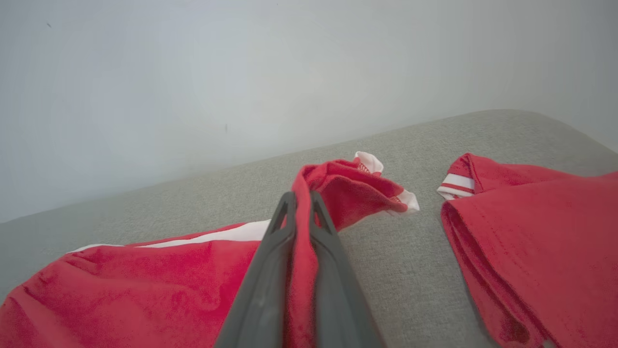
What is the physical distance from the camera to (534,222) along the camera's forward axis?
0.453ft

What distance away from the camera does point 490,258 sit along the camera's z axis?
13.1cm

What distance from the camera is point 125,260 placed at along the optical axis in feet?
0.69

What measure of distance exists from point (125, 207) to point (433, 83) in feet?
1.76

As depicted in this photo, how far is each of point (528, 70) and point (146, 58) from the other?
2.083 ft

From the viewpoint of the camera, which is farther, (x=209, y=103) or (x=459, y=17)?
(x=209, y=103)

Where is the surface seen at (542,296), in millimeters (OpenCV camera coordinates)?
(114, 51, 110)

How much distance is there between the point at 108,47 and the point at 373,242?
490 mm

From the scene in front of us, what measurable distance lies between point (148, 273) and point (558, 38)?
640mm

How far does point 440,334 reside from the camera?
0.13m

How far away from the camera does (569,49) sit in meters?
0.36

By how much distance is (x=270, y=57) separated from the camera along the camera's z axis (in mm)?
372

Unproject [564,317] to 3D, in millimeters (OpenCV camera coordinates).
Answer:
(117, 58, 101)

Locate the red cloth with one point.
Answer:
(302, 251)

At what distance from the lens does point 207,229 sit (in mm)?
250

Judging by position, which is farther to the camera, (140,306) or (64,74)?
(64,74)

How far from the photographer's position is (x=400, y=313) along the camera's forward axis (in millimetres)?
146

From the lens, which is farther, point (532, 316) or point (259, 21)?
point (259, 21)
